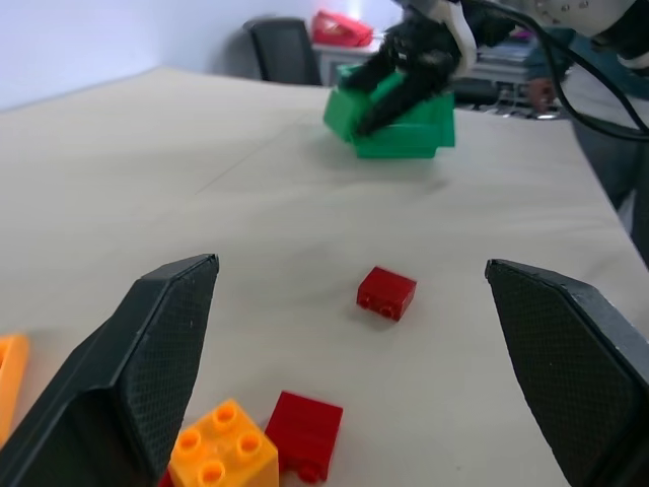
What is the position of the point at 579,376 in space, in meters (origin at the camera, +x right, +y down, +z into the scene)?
(0.043, 0.023, 0.067)

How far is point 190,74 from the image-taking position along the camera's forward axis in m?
0.825

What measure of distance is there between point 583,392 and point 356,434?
0.461 feet

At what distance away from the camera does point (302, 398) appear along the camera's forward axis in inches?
7.38

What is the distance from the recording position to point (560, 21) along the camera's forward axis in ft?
1.014

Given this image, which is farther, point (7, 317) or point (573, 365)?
point (7, 317)

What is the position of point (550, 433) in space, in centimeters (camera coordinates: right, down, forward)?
(4.3, 3.6, 7.5)

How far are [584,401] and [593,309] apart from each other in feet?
0.051

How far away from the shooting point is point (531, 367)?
81mm

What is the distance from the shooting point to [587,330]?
66mm

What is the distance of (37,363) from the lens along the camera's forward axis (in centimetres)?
20.8

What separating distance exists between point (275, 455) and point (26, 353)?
0.514 ft

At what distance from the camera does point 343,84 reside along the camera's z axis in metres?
0.395

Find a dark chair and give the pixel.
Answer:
(284, 47)

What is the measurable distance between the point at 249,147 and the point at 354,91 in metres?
0.156

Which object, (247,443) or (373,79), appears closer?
(247,443)

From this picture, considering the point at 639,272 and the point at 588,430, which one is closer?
the point at 588,430

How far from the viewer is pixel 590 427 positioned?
6.5 cm
